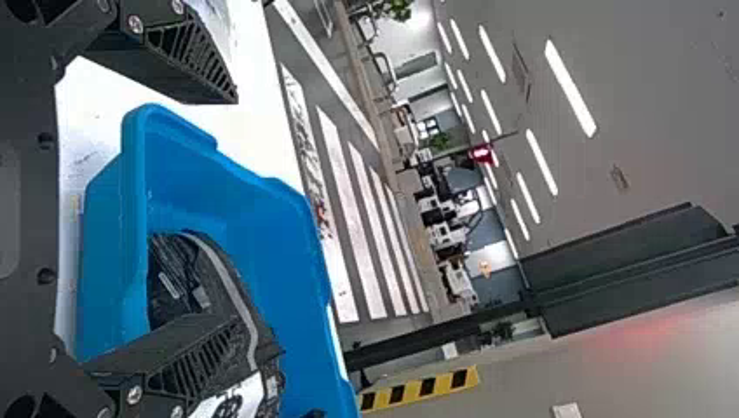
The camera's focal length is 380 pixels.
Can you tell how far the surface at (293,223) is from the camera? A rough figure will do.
It's about 0.4 m away.

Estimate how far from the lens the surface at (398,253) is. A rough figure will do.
Approximately 5.4 m.

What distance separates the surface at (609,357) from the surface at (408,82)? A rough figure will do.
Just about 7.6 m.

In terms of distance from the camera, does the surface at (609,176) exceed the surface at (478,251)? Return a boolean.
false

